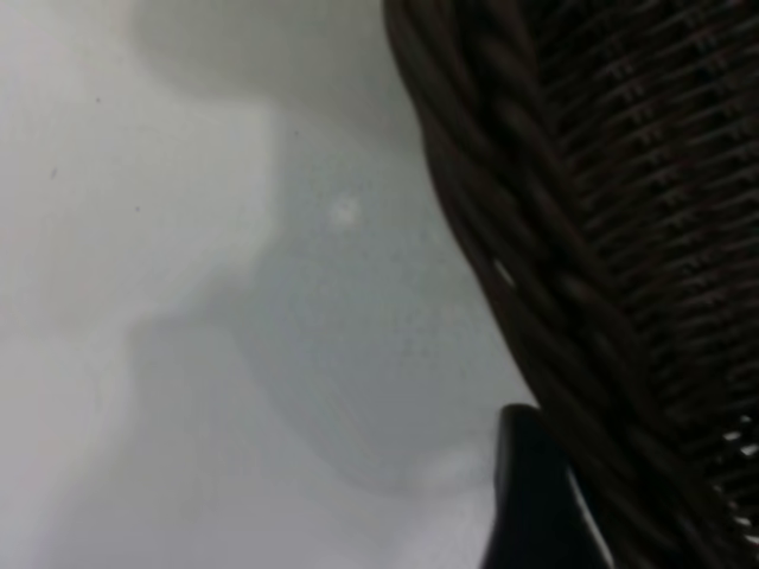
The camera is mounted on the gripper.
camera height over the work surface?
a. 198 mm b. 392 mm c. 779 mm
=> a
